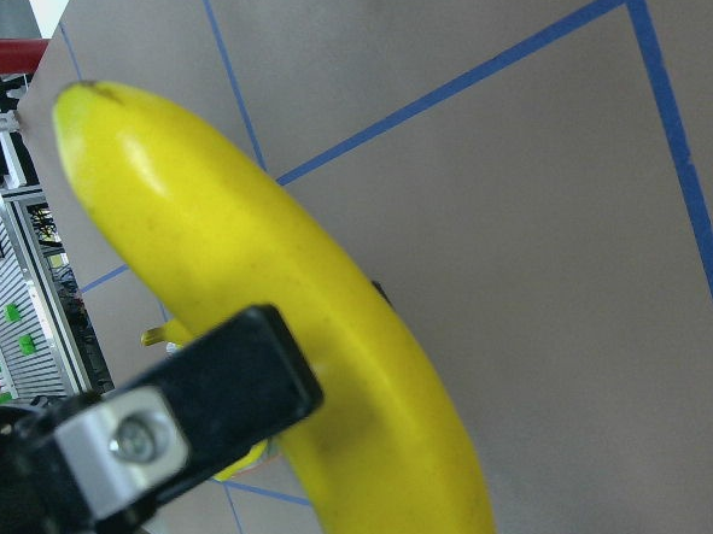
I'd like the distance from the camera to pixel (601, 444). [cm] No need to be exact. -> 41cm
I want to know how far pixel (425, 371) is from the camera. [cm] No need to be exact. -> 13cm
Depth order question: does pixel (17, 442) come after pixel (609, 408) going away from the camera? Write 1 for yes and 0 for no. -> 0
